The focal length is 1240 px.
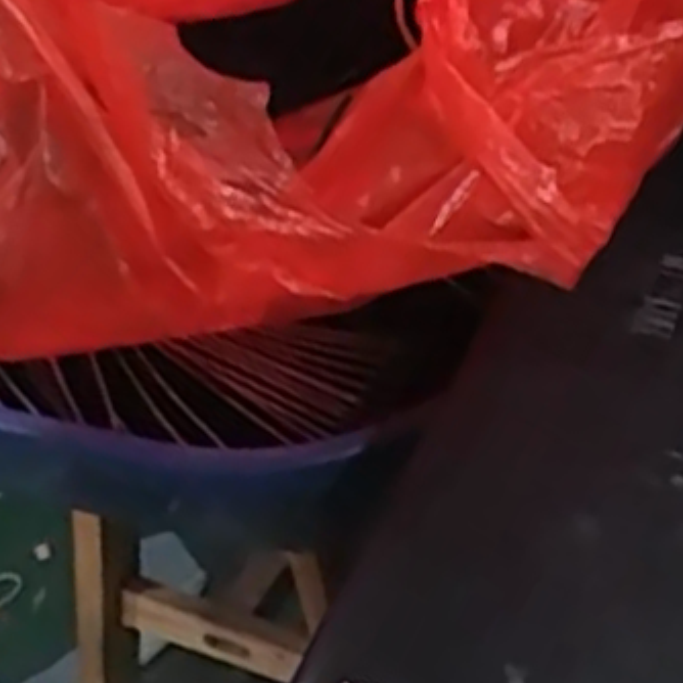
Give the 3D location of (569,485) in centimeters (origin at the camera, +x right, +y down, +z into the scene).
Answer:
(6.2, 3.9, 34.0)

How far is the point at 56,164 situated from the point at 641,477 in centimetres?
20.8

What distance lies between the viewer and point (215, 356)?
540mm

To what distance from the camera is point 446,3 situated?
0.288 metres

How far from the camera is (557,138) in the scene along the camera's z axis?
12.01 inches

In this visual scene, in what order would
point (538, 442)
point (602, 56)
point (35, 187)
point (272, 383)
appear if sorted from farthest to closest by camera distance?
point (272, 383), point (35, 187), point (538, 442), point (602, 56)

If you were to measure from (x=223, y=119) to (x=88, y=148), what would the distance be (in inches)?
2.04

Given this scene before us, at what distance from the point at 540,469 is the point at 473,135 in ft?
0.326

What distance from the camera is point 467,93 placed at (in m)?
0.293

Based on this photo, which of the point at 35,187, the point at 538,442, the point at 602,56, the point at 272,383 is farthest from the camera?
the point at 272,383

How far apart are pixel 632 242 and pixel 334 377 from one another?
0.172 meters

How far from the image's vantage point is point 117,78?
1.349ft

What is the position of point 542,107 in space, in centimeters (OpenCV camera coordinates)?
(5.1, -5.9, 30.9)

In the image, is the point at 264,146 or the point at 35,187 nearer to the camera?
the point at 264,146

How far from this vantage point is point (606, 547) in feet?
1.064

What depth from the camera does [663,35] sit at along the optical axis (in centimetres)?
31.5

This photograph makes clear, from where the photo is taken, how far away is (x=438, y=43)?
29.3 centimetres

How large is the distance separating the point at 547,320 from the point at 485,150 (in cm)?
10.4

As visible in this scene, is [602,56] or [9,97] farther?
[9,97]

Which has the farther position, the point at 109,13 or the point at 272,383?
the point at 272,383

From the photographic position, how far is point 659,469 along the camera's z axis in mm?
345

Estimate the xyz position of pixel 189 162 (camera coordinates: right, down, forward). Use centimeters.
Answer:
(-4.7, -5.5, 38.0)

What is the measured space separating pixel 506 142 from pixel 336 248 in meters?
0.073
